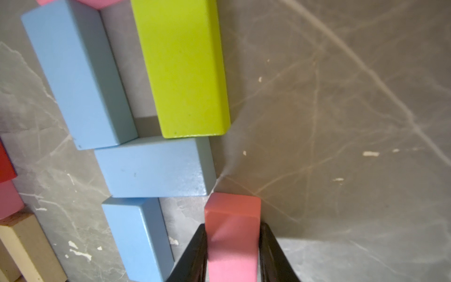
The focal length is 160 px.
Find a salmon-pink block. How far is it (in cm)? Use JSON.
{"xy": [232, 212], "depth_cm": 8.0}
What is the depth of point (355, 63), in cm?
6.3
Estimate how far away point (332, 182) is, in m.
0.079
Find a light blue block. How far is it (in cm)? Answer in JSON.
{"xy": [63, 25], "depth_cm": 6.8}
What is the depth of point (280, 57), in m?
0.068
